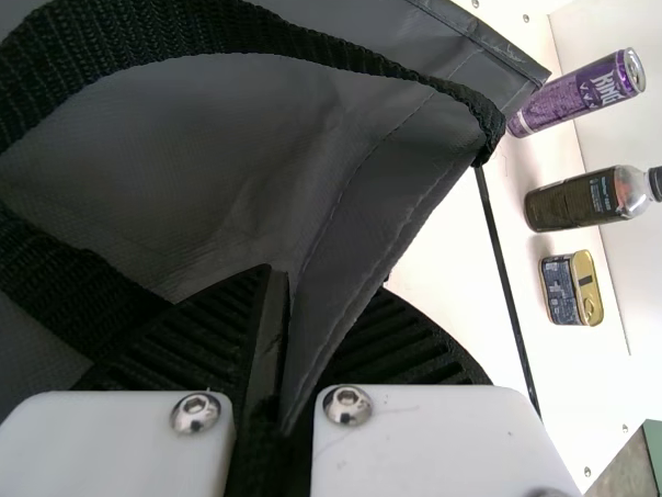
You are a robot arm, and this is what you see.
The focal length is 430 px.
[request] depth of the point at 471,183
Roughly is fine.
[reply] around 0.52 m
[request] Can you estimate how far the point at 575,246 is from the point at 574,291? Roughly is fine.
[reply] around 0.13 m
[request] The point at 649,136 — depth? Roughly is fine.
[reply] around 0.64 m
[request] Estimate the extra distance from the camera to the point at 575,246 compared with the point at 574,291. Roughly is fine.
[reply] around 0.10 m
[request] If I'm looking through this camera, how far away is the point at 632,474? Roughly is fine.
[reply] around 1.84 m
[request] Compute the depth of the point at 569,346 in camera coordinates. Roughly is fine.
[reply] around 0.60 m
[request] How far away from the viewer does the point at 557,177 sit? Roughly is fine.
[reply] around 0.65 m
